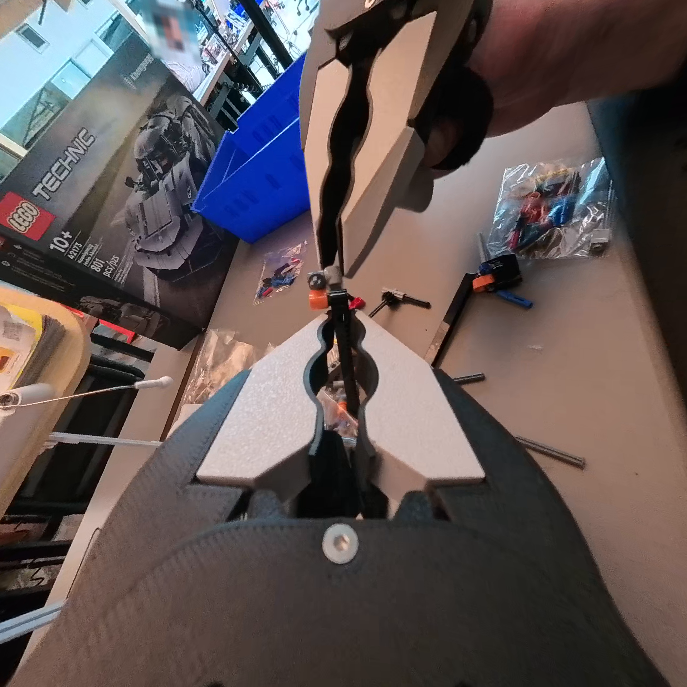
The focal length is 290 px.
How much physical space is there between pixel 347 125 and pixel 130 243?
40.1 centimetres

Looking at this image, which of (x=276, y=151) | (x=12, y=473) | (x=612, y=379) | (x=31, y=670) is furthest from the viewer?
(x=276, y=151)

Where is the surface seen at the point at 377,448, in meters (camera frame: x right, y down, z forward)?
(0.008, 0.025, 0.069)

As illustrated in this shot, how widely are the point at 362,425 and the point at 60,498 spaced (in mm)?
1388

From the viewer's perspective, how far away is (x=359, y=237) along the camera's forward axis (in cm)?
13.1

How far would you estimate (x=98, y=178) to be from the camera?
0.38 meters

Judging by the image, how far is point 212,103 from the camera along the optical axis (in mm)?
2162

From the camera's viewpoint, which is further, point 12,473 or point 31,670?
point 12,473

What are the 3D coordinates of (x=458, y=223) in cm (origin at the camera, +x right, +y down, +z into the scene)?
(10.4, -10.8, 26.0)

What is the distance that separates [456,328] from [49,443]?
1.070 feet

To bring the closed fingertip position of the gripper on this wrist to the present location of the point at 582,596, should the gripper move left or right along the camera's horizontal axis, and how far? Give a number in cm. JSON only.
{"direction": "right", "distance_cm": 3.8}

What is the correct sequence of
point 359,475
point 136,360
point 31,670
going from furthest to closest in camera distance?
1. point 136,360
2. point 359,475
3. point 31,670

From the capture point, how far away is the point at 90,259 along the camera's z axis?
1.200ft

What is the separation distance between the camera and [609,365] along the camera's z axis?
15.9 cm

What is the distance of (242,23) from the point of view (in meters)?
2.51

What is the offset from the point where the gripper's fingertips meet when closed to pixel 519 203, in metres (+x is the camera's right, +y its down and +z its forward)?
(0.137, -0.094, 0.073)

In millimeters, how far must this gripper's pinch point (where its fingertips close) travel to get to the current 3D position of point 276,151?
308

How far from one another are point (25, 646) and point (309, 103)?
2.30 meters

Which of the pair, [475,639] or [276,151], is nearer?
[475,639]

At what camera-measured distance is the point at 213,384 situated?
14.43 inches

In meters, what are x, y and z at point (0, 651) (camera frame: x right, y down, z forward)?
(-1.500, 1.347, 1.261)

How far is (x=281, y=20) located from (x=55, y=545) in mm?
6103

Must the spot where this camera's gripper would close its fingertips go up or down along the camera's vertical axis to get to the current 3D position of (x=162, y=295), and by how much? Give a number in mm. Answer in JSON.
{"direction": "up", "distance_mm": 57}

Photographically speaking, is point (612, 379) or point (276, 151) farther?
point (276, 151)

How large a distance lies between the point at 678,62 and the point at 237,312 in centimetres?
45.4

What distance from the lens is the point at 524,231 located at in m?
0.21

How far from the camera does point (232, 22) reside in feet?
7.98
